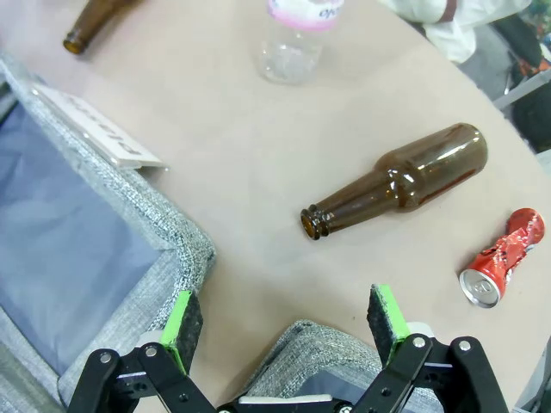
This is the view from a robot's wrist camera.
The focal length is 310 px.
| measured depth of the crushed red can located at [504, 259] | 25 cm. |
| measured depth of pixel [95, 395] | 7 cm. |
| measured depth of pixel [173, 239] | 15 cm. |
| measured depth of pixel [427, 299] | 27 cm. |
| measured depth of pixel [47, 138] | 23 cm. |
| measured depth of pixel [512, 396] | 28 cm. |
